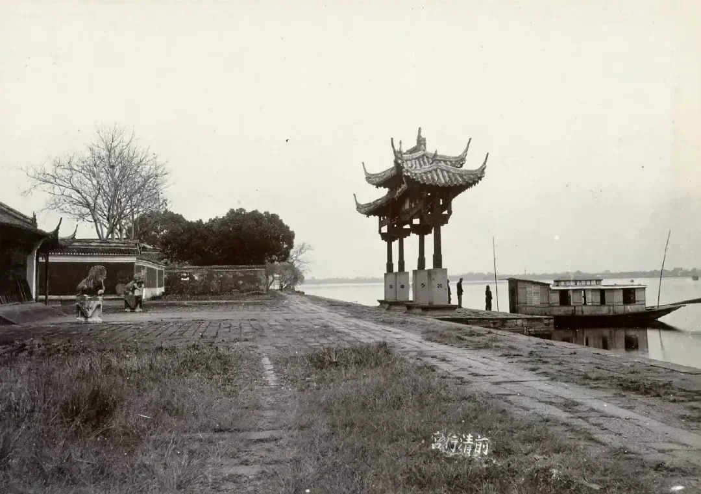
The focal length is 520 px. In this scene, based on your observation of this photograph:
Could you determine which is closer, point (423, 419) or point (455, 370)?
point (423, 419)

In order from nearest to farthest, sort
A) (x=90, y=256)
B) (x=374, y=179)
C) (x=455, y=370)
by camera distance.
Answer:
(x=455, y=370) → (x=374, y=179) → (x=90, y=256)

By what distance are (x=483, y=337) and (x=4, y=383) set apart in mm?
7203

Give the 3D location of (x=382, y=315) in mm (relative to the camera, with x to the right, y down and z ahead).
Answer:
(994, 2128, 16172)

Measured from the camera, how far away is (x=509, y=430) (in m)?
3.52

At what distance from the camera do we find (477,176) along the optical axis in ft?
52.8

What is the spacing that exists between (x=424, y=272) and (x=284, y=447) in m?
13.1

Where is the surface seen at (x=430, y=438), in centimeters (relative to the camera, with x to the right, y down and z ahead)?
(50, 121, 331)

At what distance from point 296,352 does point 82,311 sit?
838 centimetres

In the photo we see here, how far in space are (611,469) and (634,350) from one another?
20447 millimetres

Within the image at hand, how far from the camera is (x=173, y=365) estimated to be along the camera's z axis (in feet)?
18.7

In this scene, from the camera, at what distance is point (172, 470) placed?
9.55ft

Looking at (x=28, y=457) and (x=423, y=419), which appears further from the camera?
(x=423, y=419)

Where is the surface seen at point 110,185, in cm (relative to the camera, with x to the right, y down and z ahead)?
(-1457, -374, 3167)

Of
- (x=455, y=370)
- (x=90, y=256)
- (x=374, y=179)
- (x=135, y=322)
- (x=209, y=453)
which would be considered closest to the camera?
(x=209, y=453)

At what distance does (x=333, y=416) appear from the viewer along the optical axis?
3.86m

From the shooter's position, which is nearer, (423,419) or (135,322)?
(423,419)

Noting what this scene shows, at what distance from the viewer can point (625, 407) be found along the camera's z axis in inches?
162

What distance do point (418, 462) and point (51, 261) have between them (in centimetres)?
2610

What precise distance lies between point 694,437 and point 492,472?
61.5 inches

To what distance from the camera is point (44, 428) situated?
336cm

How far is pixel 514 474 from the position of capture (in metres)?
2.77

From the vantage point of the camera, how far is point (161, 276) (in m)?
34.1
